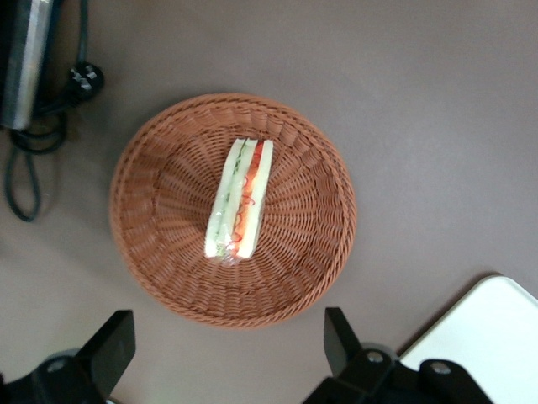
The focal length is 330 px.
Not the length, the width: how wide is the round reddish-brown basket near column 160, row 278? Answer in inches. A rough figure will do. 11 inches.
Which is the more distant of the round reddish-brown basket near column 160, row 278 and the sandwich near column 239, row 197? The round reddish-brown basket.
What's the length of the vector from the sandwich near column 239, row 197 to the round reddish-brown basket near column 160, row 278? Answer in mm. 175 millimetres.
